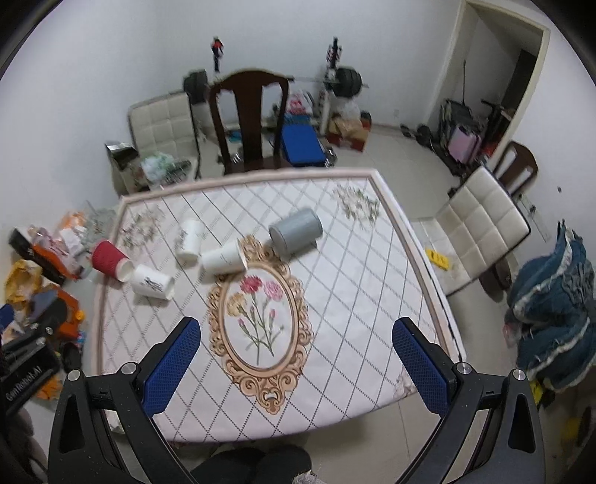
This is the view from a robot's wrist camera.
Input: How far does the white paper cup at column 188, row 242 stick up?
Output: In this pose, the height of the white paper cup at column 188, row 242 is 61mm.
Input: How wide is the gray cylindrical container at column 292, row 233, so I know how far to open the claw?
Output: To fit around the gray cylindrical container at column 292, row 233, the fingers should spread 75mm.
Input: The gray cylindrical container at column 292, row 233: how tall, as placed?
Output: The gray cylindrical container at column 292, row 233 stands 78mm high.
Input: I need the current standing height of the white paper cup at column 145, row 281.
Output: As it sits, the white paper cup at column 145, row 281 is 66mm tall.
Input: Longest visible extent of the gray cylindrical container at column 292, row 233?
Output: The span of the gray cylindrical container at column 292, row 233 along its longest direction is 117mm.
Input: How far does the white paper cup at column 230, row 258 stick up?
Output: The white paper cup at column 230, row 258 rises 68mm from the table.
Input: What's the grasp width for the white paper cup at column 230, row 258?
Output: The true width of the white paper cup at column 230, row 258 is 55mm.
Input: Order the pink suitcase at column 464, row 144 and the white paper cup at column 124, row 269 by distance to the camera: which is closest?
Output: Weighing the pink suitcase at column 464, row 144 against the white paper cup at column 124, row 269 for camera distance, the nearer is the white paper cup.
